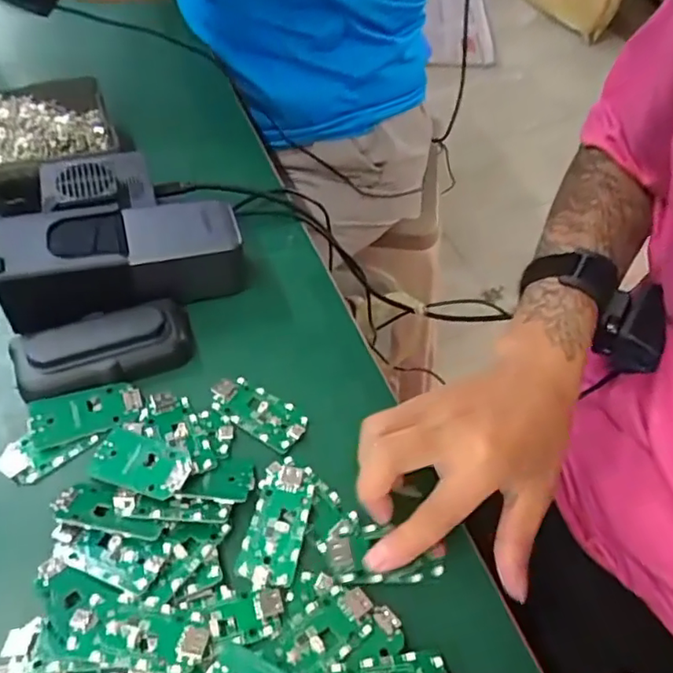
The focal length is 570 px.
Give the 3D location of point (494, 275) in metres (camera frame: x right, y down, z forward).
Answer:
(0.369, -0.143, 1.343)

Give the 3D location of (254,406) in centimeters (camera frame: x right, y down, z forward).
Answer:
(-5.3, 4.5, 36.7)

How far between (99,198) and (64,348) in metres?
0.108

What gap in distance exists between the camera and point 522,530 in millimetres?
314

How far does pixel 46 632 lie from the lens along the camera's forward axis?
0.278 meters

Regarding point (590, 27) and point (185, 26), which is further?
point (590, 27)

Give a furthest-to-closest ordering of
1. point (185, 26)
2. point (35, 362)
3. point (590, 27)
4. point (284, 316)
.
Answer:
point (590, 27), point (185, 26), point (284, 316), point (35, 362)

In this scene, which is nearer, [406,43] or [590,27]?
[406,43]

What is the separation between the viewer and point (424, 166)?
74.8 centimetres

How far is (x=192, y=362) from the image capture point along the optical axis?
39.3cm

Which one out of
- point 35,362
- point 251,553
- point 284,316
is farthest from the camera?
point 284,316

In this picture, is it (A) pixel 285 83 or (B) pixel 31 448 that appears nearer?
(B) pixel 31 448

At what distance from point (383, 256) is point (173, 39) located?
0.386m

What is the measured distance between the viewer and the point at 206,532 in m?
0.312

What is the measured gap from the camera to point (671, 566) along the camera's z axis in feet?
1.180

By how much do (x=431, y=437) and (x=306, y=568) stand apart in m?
0.099

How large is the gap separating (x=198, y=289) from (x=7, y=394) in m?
0.143

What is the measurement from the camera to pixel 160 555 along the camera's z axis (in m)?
0.297

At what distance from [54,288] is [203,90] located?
14.08 inches

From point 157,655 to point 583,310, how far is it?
0.308 meters

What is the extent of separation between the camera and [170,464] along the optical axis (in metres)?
0.321

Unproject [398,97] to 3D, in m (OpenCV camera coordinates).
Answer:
(0.073, -0.284, 0.681)

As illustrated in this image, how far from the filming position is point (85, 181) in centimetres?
40.1
